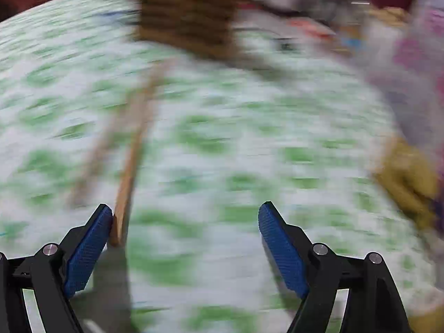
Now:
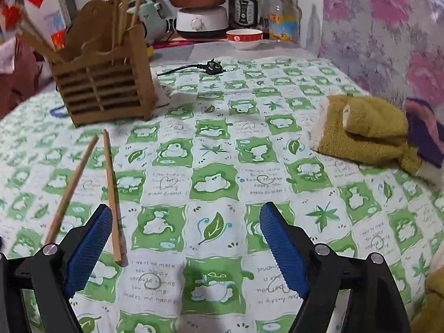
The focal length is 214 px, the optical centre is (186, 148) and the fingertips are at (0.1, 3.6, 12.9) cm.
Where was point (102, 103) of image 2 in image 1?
[183, 27]
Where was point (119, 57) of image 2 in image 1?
out of view
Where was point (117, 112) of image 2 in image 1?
[193, 43]
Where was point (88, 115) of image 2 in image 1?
[158, 32]
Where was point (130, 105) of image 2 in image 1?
[210, 42]
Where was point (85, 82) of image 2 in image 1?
out of view
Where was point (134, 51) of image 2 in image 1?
out of view
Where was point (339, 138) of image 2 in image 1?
[389, 174]
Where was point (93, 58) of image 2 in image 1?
out of view
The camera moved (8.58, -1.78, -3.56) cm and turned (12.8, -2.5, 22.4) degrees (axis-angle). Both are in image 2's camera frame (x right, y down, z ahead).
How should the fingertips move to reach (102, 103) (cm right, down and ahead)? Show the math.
Same point in image 1: (183, 27)
Lens distortion: noticeable, but triangulation still works here
Corrected for the turn = (183, 27) rotated by (-12.8, 2.5, -22.4) degrees = (159, 90)
Parallax in x = 159 − 102 = 57 px
Pixels from centre = 159 − 186 = -27 px
Depth = (focal length × move right − pixels from centre × move ahead) / parallax = (214 × 8.58 − (-27) × (-3.56)) / 57 = (1836.12 − 96.12) / 57 = 1740 / 57 = 30.5 cm
Right of the camera ≈ -12.9 cm
Down from the camera ≈ -6.9 cm
From the fingertips = (right, down, depth) − fingertips = (-12.9, -6.9, 30.5) − (0.1, 3.6, 12.9) = (-13.0, -10.5, 17.6) cm
Is that point where the fingertips would close? no
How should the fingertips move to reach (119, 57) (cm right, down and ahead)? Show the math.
Same point in image 1: out of view, so can't triangulate
Estimated depth ≈ 25.6 cm
Right of the camera ≈ -9.0 cm
Down from the camera ≈ -12.2 cm
From the fingertips = (right, down, depth) − fingertips = (-9.0, -12.2, 25.6) − (0.1, 3.6, 12.9) = (-9.1, -15.8, 12.7) cm
Is that point where the fingertips would close? no
